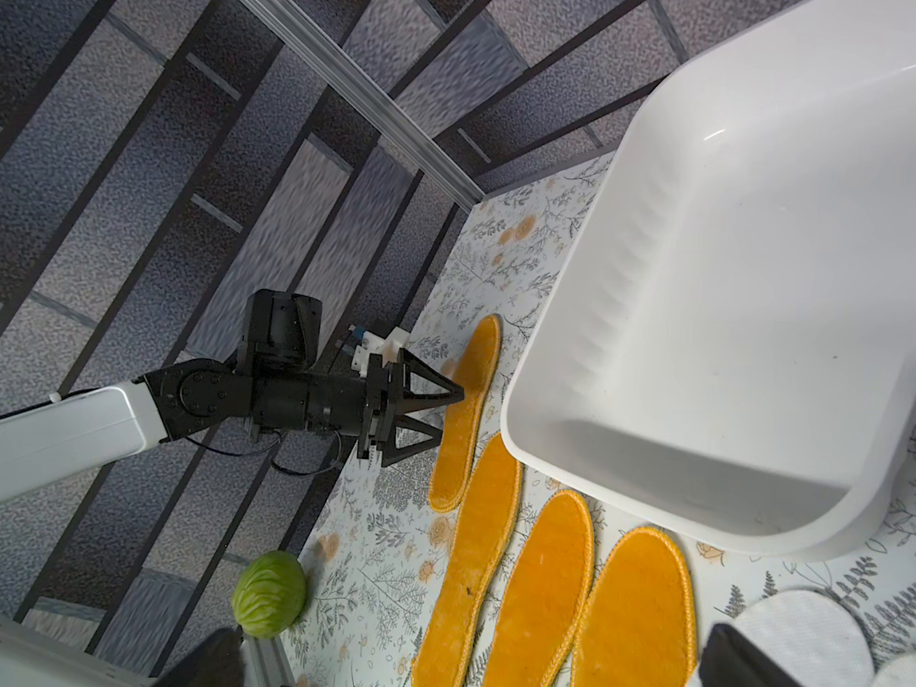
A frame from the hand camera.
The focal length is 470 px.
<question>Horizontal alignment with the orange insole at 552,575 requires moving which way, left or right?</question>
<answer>Right</answer>
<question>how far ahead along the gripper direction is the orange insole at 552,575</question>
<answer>Roughly 0.192 m</answer>
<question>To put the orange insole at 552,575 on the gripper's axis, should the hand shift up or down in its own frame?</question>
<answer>Down</answer>
